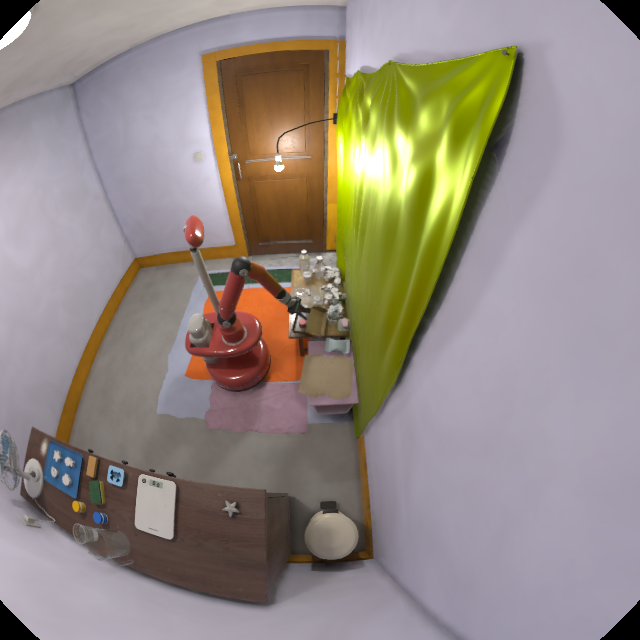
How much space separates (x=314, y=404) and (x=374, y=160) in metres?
1.251

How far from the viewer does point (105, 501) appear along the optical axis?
0.555 m

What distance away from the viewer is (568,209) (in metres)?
0.160

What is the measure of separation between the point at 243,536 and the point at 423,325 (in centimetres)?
83.0

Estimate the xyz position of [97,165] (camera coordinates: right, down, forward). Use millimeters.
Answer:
(-2256, -1566, 1550)

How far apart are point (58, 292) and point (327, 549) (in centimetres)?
268.0

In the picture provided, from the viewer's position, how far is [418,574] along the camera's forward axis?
429 millimetres

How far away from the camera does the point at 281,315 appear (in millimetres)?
2164

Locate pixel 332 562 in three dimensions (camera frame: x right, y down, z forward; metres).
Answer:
(0.066, 1.271, 0.915)

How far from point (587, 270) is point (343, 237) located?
1.822 meters

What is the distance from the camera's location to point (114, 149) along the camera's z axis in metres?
1.490

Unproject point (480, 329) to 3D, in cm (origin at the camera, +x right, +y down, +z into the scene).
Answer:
(26.2, 1.5, 36.2)

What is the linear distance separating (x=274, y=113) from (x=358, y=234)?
1.306m

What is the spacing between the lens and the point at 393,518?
72.8cm

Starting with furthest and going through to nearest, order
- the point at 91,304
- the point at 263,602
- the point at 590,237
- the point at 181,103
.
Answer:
the point at 91,304 > the point at 181,103 > the point at 263,602 > the point at 590,237

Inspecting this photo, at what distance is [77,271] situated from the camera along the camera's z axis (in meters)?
1.605

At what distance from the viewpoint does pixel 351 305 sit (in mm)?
1780

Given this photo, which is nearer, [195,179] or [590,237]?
[590,237]

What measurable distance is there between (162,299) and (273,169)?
1689 millimetres

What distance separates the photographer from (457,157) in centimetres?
32.8

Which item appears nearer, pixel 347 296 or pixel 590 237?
pixel 590 237

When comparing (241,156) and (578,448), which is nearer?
(578,448)

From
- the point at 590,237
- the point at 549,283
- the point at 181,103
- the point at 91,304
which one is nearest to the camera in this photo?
the point at 590,237
